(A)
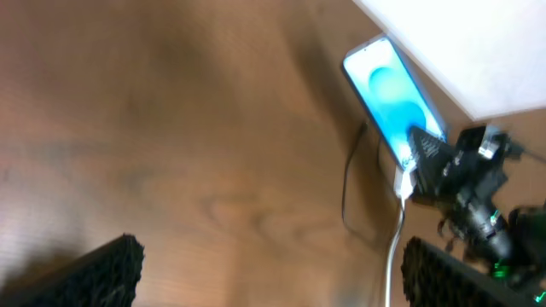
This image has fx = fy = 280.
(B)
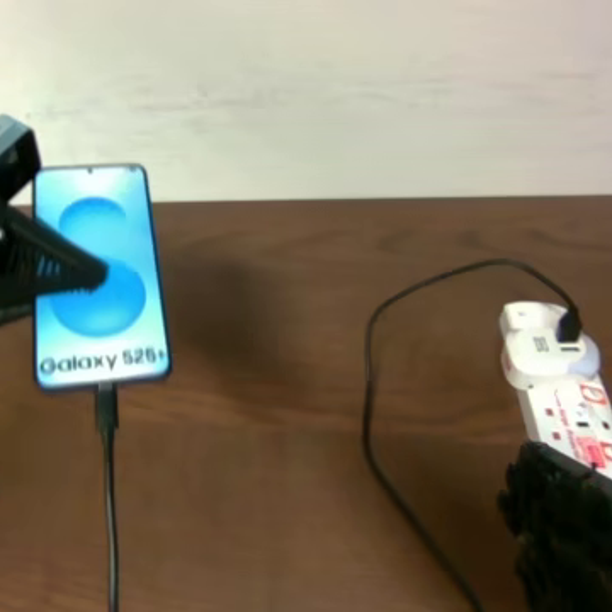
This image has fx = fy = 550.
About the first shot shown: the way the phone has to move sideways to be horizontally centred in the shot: left.
